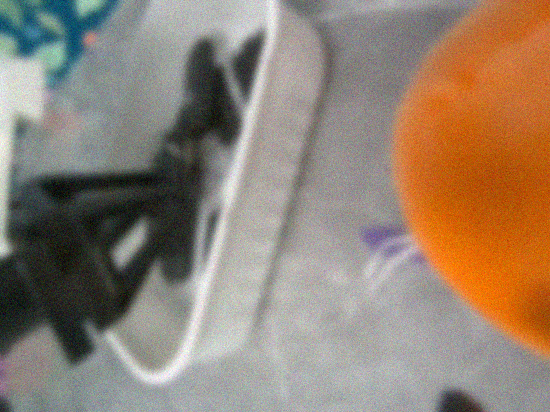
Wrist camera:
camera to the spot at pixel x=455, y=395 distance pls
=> Roughly 10.0 cm.
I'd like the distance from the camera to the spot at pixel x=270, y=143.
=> Roughly 24.7 cm.
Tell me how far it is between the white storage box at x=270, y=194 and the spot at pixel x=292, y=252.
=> Roughly 4.1 cm.
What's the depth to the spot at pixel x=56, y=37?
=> Roughly 58.8 cm.
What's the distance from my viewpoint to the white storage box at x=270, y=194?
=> Roughly 26.1 cm.
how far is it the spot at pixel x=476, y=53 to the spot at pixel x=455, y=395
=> Roughly 7.9 cm.
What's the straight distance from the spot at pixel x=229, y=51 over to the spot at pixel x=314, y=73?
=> Roughly 10.3 cm.
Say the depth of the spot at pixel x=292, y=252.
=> Roughly 28.0 cm.
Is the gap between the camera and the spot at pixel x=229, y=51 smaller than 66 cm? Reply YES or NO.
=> YES.
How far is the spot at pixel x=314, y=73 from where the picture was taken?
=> Roughly 26.1 cm.
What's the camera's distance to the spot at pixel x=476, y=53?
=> Roughly 12.2 cm.
